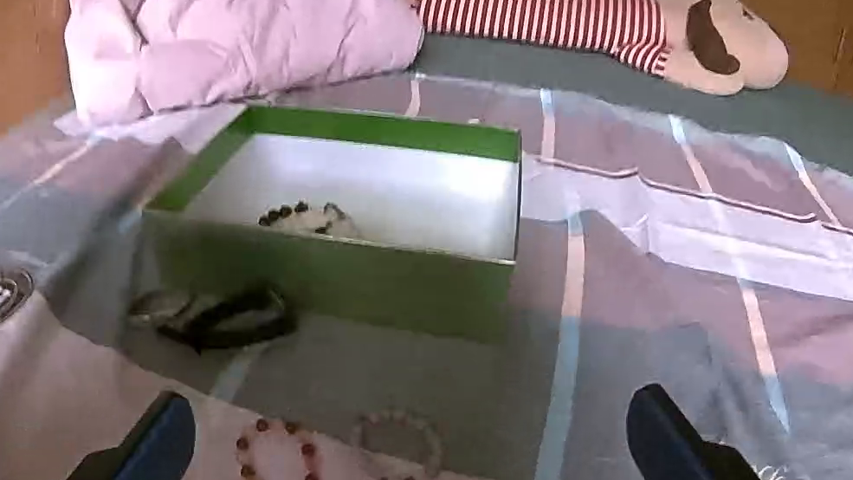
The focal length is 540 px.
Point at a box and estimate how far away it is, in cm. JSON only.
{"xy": [429, 192], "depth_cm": 52.3}
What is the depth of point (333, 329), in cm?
37.4
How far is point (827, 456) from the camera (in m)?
0.27
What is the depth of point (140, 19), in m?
0.68
